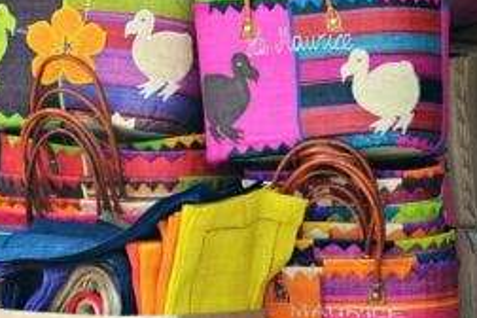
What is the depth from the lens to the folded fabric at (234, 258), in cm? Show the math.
Edge pixels: (174, 239), (298, 238)
True span across the line of sight ≈ 28.0 cm
Span in pixels = √((298 − 174)² + (239 − 238)²) = 124 px
Focal length ≈ 2410 px
Depth = focal length × true span / span in pixels = 2410 × 28.0 / 124 = 544.2 cm
